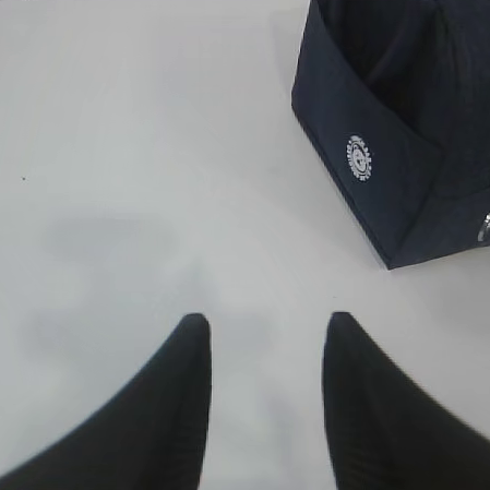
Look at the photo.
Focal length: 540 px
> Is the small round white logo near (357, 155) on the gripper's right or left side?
Right.
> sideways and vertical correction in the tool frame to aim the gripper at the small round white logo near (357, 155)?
Right: 7.1 cm / down: 3.3 cm.
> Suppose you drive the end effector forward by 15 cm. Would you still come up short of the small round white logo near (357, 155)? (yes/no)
Yes.
